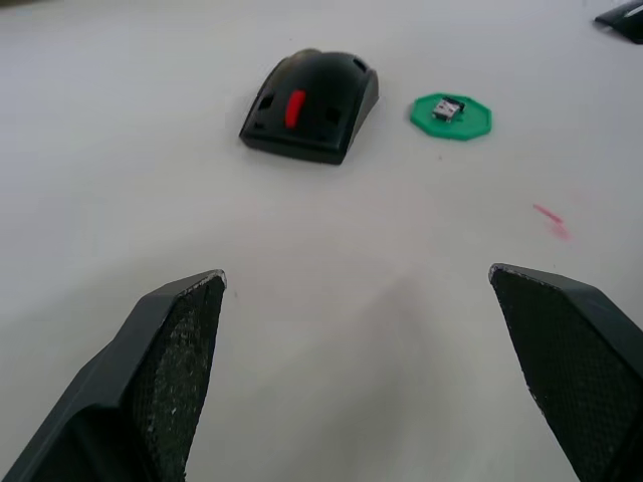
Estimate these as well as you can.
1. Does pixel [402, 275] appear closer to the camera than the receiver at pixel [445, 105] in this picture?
yes
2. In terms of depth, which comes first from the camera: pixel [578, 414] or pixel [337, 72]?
pixel [578, 414]
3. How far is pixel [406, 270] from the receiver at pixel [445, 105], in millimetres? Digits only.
125
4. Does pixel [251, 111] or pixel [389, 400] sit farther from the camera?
pixel [251, 111]
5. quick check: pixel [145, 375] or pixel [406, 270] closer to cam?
pixel [145, 375]
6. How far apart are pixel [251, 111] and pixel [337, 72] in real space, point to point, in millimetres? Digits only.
52
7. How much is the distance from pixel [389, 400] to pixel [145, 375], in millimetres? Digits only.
82
